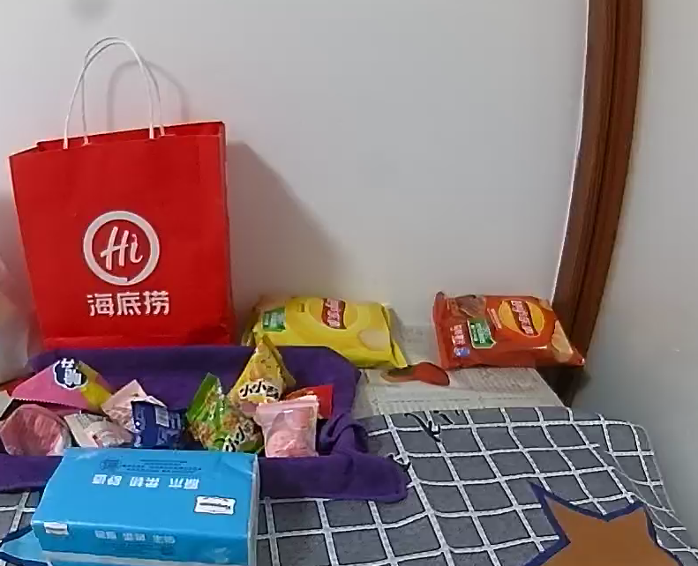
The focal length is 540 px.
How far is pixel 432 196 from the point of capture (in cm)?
69.4

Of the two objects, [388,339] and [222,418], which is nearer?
[222,418]

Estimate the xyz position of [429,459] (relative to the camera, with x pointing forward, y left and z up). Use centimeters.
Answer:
(47.4, -7.5, -15.8)

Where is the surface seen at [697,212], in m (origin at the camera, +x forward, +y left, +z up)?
(0.519, -0.387, 0.103)

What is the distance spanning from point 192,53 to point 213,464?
1.520 feet

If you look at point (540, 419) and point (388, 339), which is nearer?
point (540, 419)

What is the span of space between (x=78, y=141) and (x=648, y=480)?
753mm

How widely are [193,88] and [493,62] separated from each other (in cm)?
36.1

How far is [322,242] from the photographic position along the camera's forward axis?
0.693m

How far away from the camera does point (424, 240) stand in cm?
71.4

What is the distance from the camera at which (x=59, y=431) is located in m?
0.410

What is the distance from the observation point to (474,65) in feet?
2.083

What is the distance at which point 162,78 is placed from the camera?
1.912ft

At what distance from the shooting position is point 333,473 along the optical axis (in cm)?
41.5

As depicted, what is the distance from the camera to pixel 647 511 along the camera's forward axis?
428 mm

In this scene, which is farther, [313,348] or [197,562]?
[313,348]

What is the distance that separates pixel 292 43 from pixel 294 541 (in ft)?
1.728

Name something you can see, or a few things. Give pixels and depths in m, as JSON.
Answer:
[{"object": "purple cloth-lined tray", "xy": [334, 479], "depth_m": 0.416}, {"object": "blue tissue pack", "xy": [153, 518], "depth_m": 0.310}, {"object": "red paper bag", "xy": [127, 236], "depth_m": 0.538}, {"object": "yellow chip bag", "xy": [330, 329], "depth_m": 0.639}, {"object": "orange chip bag", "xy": [502, 333], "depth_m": 0.675}]
